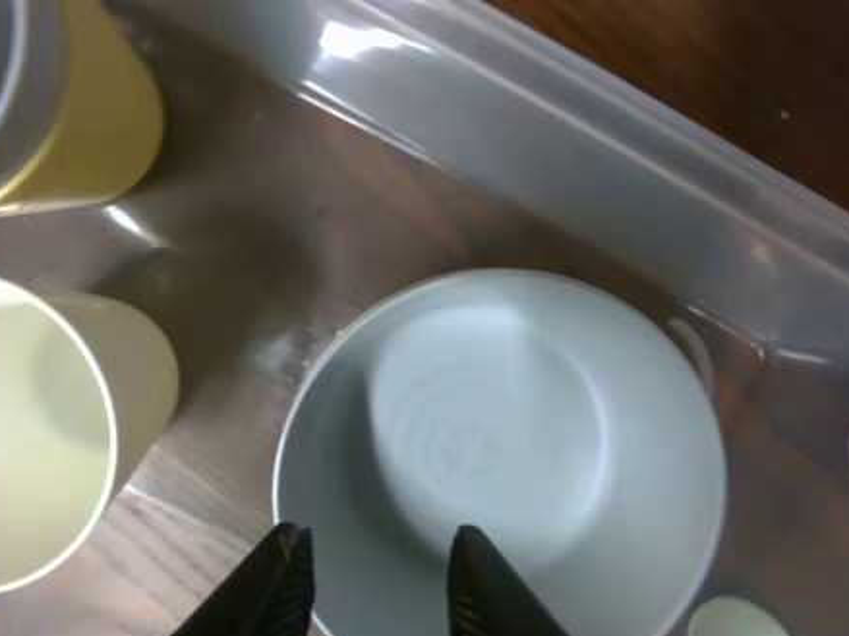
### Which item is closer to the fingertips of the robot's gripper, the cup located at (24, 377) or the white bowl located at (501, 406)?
white bowl

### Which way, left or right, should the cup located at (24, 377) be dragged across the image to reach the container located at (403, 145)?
right

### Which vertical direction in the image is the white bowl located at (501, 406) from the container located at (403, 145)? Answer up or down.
down

